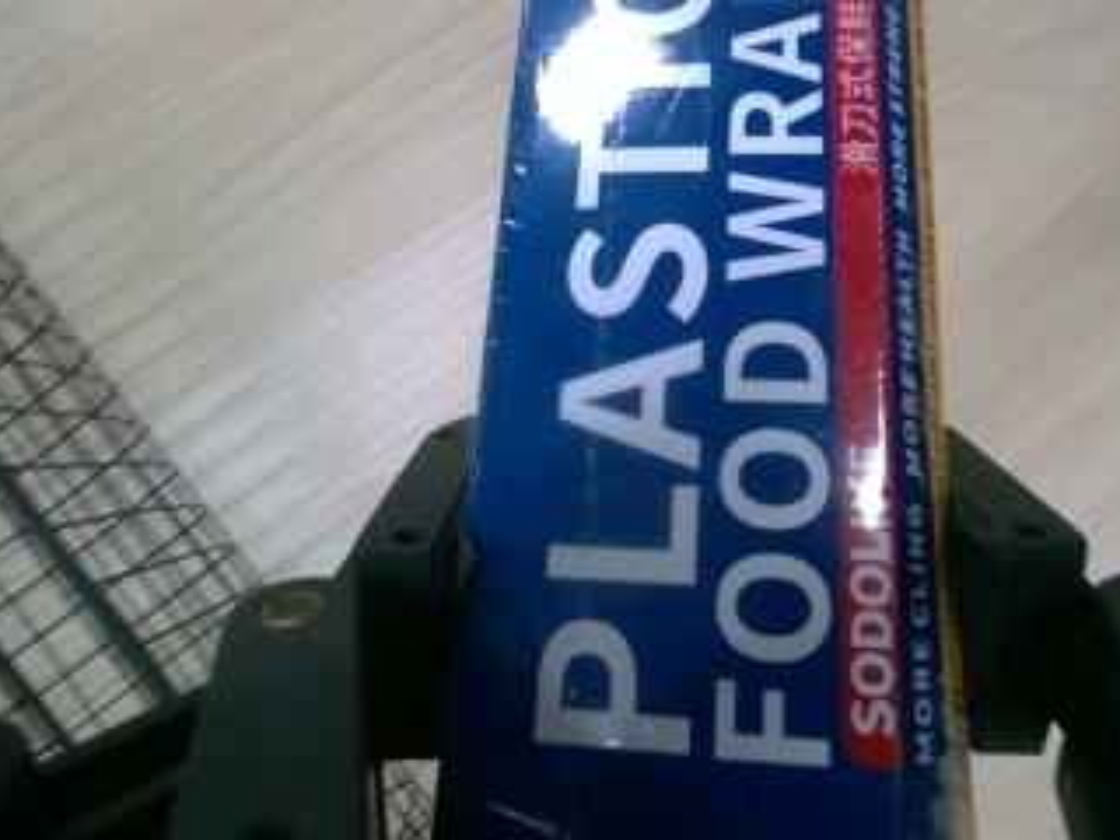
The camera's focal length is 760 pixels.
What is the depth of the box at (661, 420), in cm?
7.6
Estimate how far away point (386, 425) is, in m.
0.248
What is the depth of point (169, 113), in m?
0.245
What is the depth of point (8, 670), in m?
0.236
